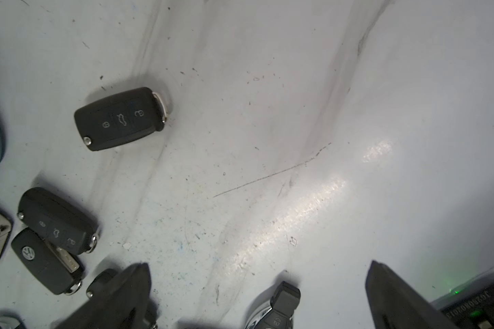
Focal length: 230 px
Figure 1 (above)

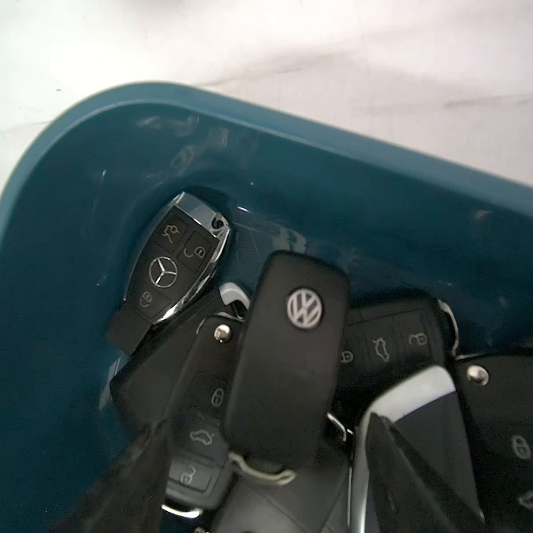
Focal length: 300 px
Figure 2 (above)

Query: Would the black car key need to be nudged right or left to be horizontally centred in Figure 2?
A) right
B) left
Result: A) right
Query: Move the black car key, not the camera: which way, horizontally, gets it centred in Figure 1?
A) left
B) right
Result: B) right
